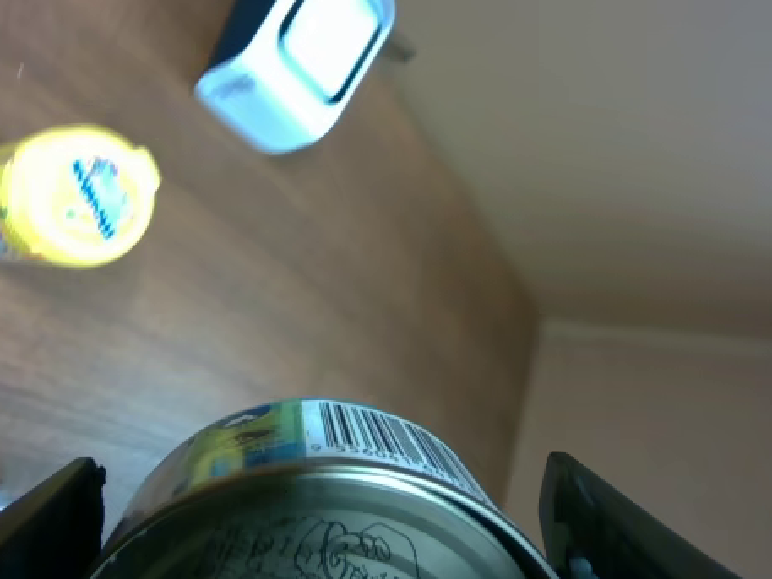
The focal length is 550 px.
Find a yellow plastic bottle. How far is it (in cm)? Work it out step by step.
Location: (59, 196)
Opposite edges: (45, 262), (62, 126)
Span in the image = √((62 - 45)² + (262 - 126)²) = 137 px
Actual span ≈ 5.6 cm
Depth = focal length × actual span / span in the image = 550 × 5.6 / 137 = 22.5 cm
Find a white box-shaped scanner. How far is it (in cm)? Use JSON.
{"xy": [296, 58], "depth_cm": 35.6}
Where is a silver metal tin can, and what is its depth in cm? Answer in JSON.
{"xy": [323, 539], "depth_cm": 7.8}
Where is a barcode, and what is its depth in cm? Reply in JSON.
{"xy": [372, 438], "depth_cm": 8.9}
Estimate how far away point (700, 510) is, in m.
0.74
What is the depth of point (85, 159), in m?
0.22
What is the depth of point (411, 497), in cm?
7.9
